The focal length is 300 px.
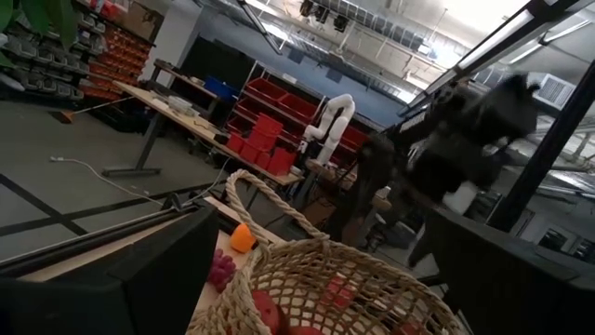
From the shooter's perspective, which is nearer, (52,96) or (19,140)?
(19,140)

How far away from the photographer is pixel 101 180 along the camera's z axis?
107.84 inches

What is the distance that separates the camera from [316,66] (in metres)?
5.23

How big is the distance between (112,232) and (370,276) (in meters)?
0.50

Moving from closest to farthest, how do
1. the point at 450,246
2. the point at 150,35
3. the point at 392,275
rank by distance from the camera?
the point at 450,246 → the point at 392,275 → the point at 150,35

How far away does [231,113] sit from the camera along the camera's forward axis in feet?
15.45

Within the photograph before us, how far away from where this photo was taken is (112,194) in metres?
2.63

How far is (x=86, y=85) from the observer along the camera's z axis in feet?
13.84

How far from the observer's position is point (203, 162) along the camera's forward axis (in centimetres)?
487.5

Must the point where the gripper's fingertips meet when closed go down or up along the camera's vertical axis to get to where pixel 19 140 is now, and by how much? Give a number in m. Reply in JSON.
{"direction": "up", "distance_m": 0.302}

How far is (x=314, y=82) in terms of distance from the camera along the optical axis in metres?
5.22

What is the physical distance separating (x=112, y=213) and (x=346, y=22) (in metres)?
3.97

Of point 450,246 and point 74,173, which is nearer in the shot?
point 450,246

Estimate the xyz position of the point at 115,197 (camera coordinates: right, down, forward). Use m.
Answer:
(-1.606, 0.230, 2.607)

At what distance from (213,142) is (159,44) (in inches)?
147.19

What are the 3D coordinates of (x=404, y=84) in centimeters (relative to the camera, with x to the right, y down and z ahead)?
(165.5, -137.1, 472.2)

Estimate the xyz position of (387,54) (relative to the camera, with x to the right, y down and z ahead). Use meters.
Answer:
(1.328, -1.774, 4.553)

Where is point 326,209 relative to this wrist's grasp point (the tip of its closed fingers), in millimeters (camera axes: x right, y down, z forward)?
(238, 335, 2667)

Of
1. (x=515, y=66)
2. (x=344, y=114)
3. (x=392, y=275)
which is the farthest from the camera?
(x=515, y=66)

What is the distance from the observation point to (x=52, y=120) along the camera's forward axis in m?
3.44

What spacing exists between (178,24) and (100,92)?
5.767 feet

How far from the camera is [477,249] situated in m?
0.08

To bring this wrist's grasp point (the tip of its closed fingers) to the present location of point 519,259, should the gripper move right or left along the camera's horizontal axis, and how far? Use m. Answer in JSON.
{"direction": "right", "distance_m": 0.040}

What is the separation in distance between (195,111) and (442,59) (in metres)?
2.89

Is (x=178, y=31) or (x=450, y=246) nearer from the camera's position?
(x=450, y=246)

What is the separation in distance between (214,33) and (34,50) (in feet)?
8.50

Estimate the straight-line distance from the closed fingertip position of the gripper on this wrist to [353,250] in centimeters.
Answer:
35.4
